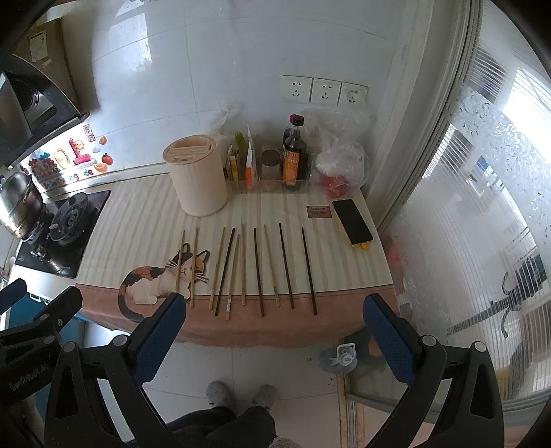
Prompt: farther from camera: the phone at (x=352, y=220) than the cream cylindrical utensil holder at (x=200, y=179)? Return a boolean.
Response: True

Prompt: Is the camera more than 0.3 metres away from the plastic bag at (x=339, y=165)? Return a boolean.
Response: True

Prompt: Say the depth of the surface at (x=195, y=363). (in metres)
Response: Roughly 0.985 metres.

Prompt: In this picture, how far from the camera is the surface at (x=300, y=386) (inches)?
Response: Roughly 37.0 inches.

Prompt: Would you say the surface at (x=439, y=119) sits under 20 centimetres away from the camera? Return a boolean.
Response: False

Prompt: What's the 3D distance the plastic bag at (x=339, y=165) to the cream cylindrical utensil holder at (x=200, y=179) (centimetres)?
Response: Roughly 37.1 centimetres.

